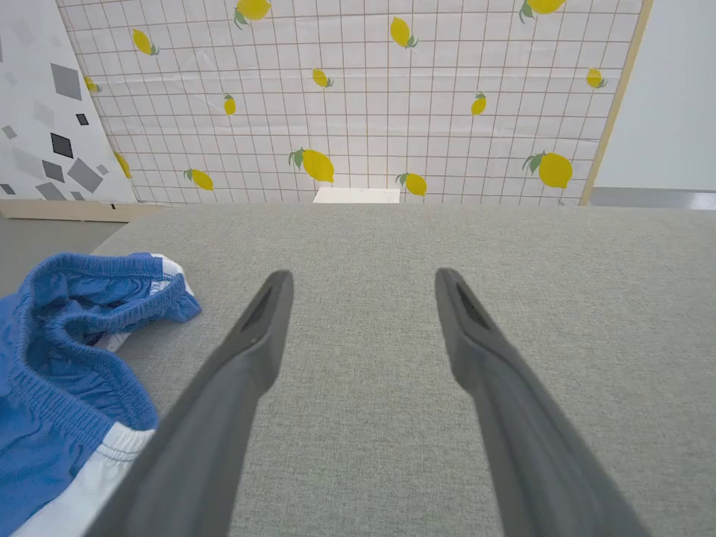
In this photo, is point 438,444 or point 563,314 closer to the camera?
point 438,444

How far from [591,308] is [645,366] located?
5.6 cm

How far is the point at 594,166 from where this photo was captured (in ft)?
2.82

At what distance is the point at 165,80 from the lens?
2.782ft

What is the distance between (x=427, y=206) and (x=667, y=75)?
0.90 metres

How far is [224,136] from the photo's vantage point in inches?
36.44

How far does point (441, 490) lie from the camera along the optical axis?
0.20 metres

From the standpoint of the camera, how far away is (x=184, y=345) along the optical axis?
27.8 centimetres

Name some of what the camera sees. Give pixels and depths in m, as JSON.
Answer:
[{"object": "garment", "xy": [24, 388], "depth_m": 0.187}]

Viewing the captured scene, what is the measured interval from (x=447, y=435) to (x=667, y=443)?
12.4cm

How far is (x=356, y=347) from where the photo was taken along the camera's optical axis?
0.27 m

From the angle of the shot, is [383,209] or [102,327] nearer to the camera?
[102,327]

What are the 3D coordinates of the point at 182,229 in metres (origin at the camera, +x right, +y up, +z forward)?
(-0.211, 0.047, 0.429)

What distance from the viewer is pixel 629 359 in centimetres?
24.9

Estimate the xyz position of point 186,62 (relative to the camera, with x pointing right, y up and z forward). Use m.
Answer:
(-0.402, 0.483, 0.817)

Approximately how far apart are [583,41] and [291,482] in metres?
0.91

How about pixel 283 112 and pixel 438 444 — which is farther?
pixel 283 112

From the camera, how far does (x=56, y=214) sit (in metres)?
1.17
